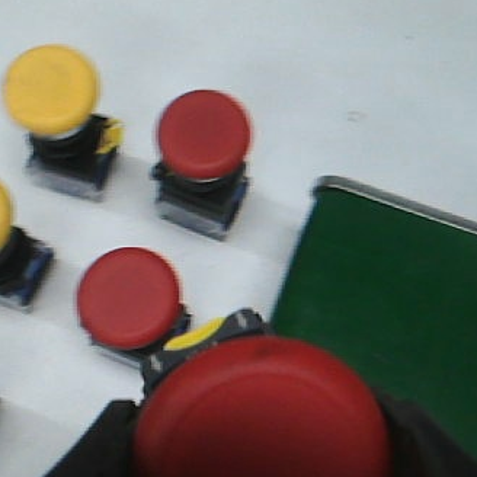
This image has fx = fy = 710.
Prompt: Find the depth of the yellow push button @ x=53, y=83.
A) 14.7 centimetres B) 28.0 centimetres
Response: B)

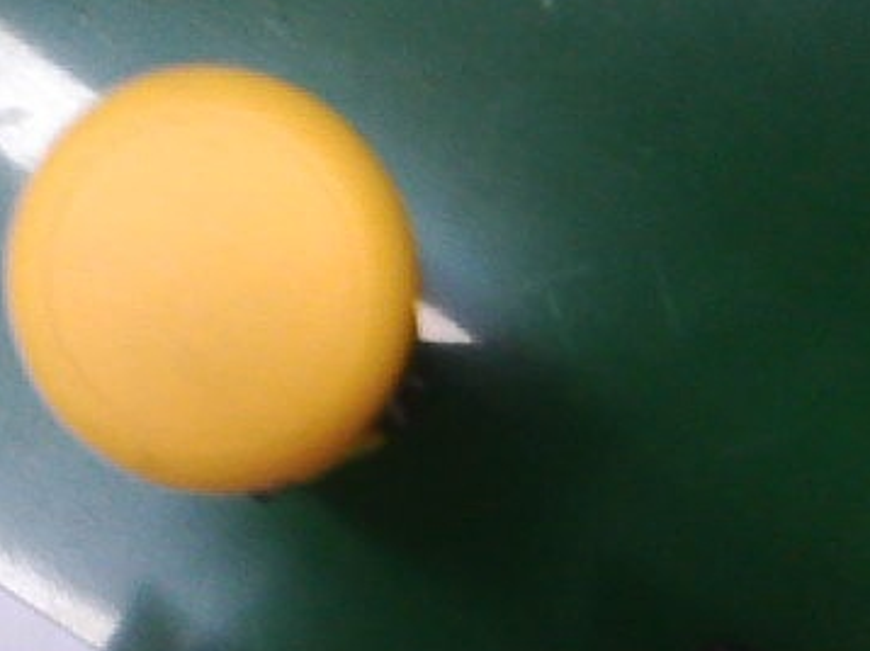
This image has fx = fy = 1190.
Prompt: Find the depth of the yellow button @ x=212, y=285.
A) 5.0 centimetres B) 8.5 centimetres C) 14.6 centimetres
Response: B)

